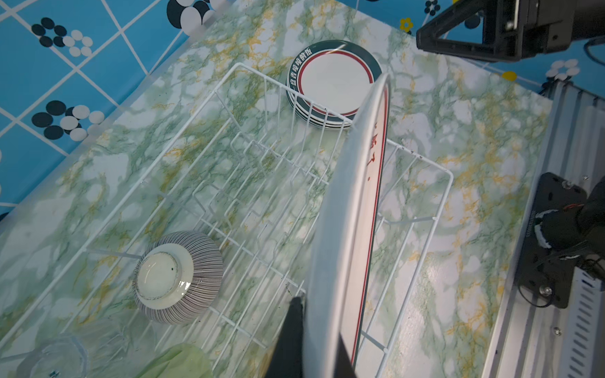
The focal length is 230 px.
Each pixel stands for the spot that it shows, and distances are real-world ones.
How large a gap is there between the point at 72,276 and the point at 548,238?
0.716m

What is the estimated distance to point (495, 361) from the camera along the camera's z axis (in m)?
0.326

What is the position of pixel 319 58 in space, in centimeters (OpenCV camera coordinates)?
(3.4, -24.3, 44.6)

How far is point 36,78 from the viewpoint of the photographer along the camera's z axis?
35.6 cm

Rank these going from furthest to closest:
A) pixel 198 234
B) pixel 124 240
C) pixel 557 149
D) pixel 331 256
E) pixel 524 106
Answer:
pixel 524 106, pixel 557 149, pixel 124 240, pixel 198 234, pixel 331 256

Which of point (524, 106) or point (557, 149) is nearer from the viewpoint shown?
point (557, 149)

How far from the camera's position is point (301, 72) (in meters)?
0.433

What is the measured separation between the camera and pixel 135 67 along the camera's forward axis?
0.462 meters

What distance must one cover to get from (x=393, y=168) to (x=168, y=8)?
532 millimetres

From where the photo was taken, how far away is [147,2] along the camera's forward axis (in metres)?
0.421

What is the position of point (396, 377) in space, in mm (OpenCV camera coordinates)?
(127, 236, 322)

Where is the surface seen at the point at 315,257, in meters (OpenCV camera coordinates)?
(0.005, 0.020, 0.074)

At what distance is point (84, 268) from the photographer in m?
0.364

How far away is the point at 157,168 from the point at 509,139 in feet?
2.114

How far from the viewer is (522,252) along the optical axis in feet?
1.189

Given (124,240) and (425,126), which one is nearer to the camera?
(124,240)

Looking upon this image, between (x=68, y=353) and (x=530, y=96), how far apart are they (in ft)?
2.584

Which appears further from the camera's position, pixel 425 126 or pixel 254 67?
pixel 254 67

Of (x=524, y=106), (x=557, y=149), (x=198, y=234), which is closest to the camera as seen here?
(x=198, y=234)

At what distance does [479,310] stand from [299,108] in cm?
40.6

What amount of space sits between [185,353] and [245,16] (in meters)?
0.595

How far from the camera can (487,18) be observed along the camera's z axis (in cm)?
18.2

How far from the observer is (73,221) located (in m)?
0.385
